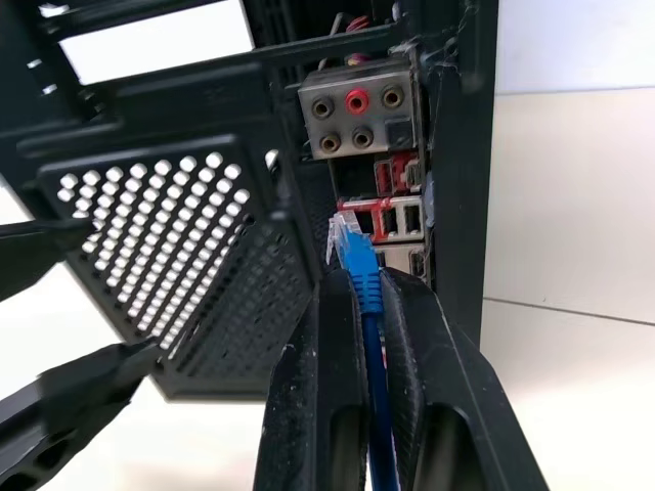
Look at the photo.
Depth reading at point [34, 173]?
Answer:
~16.0 centimeters
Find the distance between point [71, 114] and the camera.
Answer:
~14.2 centimeters
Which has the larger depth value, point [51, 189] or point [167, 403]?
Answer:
Point [167, 403]
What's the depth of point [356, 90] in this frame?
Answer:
~12.6 centimeters
